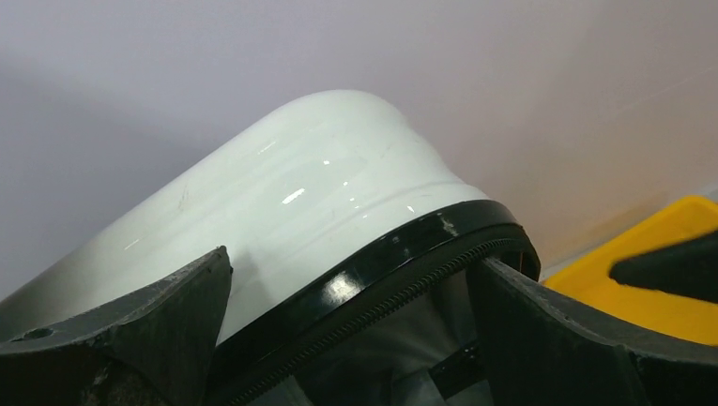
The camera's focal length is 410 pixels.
In camera coordinates, the surface at (641, 157) has a depth of fifty-one centimetres.
The Euclidean distance from the surface at (691, 328) to the surface at (641, 157) measures twenty-two centimetres.
Seen from the camera, the surface at (261, 96) lies at a depth of thirty-five centimetres.
The surface at (107, 263) appears at a camera distance of eighteen centimetres.
Looking at the surface at (691, 328) and the surface at (41, 260), what sits nearer the lens is the surface at (41, 260).
Looking through the camera, the surface at (635, 160) is about fifty-one centimetres away.
Relative to the camera, the surface at (0, 83) sits at a depth of twenty-nine centimetres.
